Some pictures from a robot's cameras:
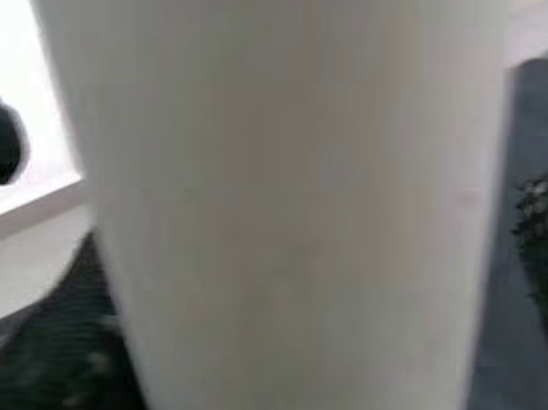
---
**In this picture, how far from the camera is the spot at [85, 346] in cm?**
6.5 cm.

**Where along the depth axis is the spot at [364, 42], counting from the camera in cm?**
5.3 cm.

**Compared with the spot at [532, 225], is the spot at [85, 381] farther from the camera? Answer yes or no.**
No.

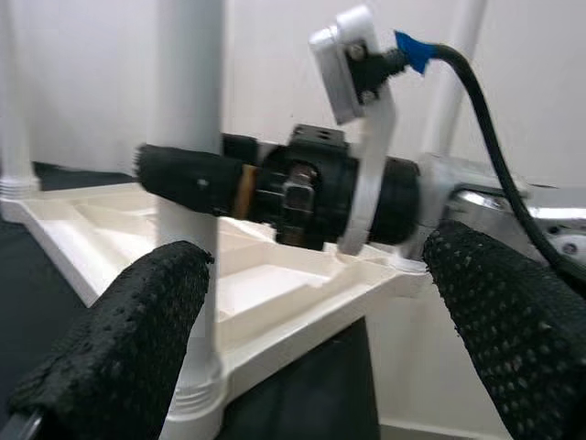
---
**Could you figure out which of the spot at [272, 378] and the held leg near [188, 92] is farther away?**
The spot at [272, 378].

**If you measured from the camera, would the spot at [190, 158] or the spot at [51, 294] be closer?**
The spot at [190, 158].

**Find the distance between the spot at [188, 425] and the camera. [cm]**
22.0 cm.

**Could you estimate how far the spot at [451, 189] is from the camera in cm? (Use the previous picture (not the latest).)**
6.0 cm.

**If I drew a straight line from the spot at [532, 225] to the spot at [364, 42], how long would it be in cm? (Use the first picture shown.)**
4.6 cm.

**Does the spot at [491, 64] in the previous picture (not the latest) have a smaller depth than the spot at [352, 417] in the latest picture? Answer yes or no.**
Yes.

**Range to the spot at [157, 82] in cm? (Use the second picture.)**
17.0 cm.

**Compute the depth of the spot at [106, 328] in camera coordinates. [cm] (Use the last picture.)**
6.1 cm.

